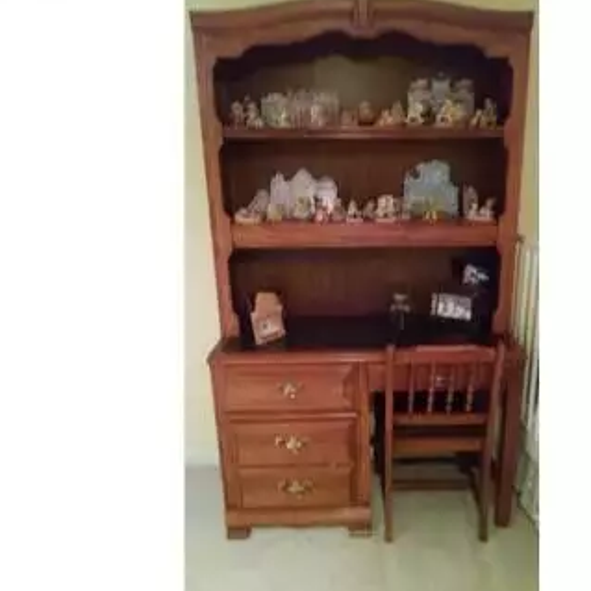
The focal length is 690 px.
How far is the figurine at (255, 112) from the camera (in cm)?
217.6
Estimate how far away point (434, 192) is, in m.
2.33
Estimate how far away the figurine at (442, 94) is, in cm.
225.2
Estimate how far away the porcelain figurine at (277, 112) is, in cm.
221.3
